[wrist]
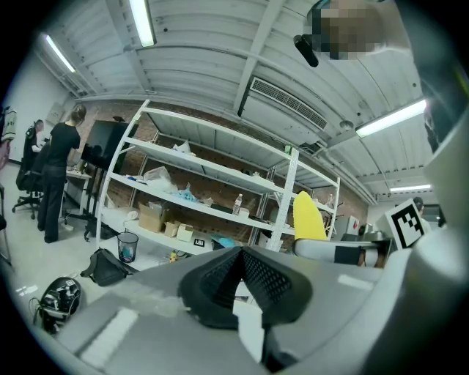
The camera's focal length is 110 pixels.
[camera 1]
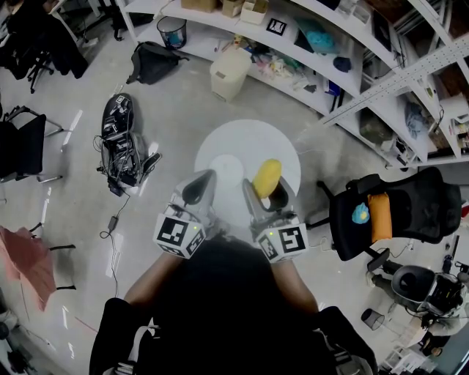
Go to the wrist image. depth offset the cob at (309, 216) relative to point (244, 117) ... -1.44 m
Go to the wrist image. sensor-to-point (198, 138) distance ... 1.36 m
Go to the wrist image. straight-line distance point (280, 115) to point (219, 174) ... 1.18 m
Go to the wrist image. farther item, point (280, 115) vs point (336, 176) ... point (336, 176)
